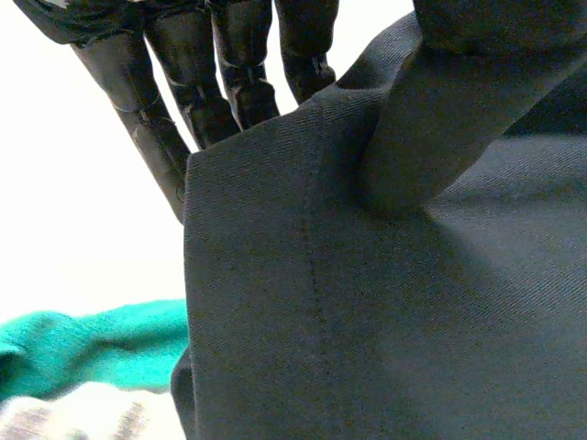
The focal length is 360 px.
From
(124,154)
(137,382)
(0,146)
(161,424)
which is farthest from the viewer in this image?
(124,154)

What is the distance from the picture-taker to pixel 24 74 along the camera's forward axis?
1.609 ft

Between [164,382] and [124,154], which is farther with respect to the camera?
[124,154]

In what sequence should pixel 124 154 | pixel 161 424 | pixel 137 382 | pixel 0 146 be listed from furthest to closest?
pixel 124 154 > pixel 0 146 > pixel 137 382 > pixel 161 424

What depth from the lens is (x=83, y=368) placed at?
1.022 ft

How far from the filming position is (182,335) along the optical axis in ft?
0.938

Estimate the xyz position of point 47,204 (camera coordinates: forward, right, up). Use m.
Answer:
(0.510, -0.353, 0.026)

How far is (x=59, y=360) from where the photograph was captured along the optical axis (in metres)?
0.305

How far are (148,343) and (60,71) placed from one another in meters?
0.444

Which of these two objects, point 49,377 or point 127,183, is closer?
point 49,377

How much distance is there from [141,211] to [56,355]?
31.5cm

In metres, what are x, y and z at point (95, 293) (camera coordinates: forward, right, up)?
(0.550, -0.305, -0.109)

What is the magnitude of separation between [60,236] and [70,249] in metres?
0.024

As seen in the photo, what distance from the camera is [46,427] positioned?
247 millimetres

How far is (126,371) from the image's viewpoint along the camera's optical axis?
286 millimetres

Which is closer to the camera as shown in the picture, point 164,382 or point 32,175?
point 164,382

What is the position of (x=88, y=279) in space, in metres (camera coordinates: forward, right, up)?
(0.544, -0.313, -0.085)

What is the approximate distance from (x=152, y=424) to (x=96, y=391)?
0.344 ft

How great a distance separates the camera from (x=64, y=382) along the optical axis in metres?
0.314

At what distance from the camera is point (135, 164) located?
579 millimetres

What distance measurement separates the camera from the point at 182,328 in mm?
286

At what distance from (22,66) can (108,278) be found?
0.320 m

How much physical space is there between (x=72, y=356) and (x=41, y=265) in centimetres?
27.0
